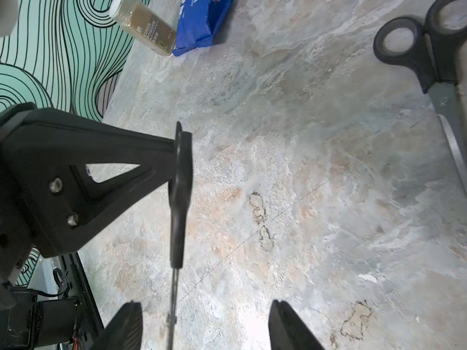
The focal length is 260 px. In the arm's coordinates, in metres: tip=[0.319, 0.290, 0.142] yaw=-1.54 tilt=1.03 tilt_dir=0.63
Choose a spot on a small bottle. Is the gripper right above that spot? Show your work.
Small bottle: at (139, 21)
Going straight down, the gripper lands at: (331, 288)
Offset right in the image ≈ -0.207 m
Offset up in the image ≈ 0.342 m
Image right, in the arm's axes = (cos(yaw), sin(yaw)) = (cos(-1.54), sin(-1.54)) = (0.031, -1.000)
Image up, in the arm's axes = (-sin(yaw), cos(yaw)) = (1.000, 0.031)
Move = offset right · image right + offset up · image up = -0.207 · (0.031, -1.000) + 0.342 · (1.000, 0.031) = (0.336, 0.218) m
Goal = tip + move = (0.319, 0.290) + (0.336, 0.218) = (0.655, 0.508) m
Distance to move = √(0.336² + 0.218²) = 0.401 m
Lined up (within 0.02 m)? 0.401 ≥ 0.02, so no
